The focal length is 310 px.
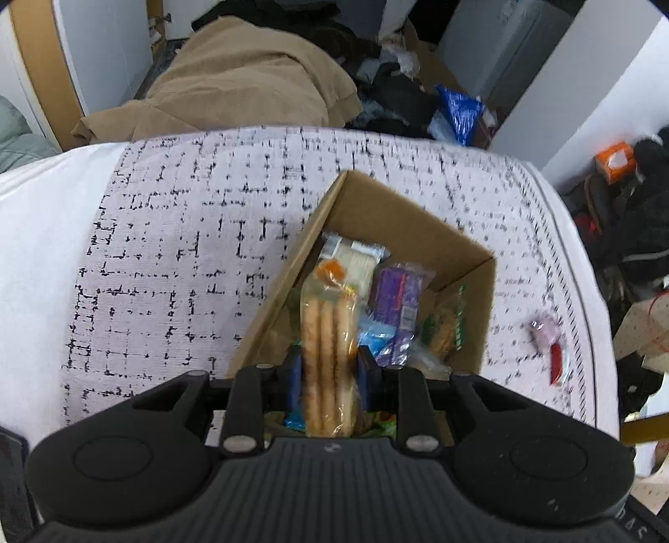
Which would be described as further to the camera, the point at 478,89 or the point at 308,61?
the point at 478,89

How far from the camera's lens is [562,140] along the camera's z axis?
61.1cm

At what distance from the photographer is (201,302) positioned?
264mm

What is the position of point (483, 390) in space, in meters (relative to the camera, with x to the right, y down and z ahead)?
(0.047, 0.035, 0.084)

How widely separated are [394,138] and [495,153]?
0.708 meters

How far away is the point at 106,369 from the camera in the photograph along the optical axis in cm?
21.9

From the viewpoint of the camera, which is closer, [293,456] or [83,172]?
[293,456]

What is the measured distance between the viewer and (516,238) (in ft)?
1.232

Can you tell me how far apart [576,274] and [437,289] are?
275 mm

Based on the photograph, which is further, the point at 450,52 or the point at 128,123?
the point at 450,52

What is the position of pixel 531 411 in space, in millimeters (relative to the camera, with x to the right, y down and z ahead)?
(52, 34, 63)

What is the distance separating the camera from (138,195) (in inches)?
11.66

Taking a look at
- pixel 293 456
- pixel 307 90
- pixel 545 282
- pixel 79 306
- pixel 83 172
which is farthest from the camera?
pixel 307 90

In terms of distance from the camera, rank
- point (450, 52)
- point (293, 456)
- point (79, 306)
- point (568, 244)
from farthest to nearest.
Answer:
point (450, 52), point (568, 244), point (79, 306), point (293, 456)

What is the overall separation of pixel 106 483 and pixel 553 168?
102.2 centimetres

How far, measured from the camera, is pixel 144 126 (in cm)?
41.7

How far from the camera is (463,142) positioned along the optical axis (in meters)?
0.962

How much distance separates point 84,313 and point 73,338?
0.028 metres

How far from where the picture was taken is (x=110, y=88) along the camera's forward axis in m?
0.664

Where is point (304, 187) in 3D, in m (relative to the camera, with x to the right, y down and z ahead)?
(-0.029, -0.101, 0.336)

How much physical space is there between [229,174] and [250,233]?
0.084 m

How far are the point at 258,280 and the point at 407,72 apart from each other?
1.503 m

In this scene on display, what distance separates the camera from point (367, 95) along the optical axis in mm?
1122
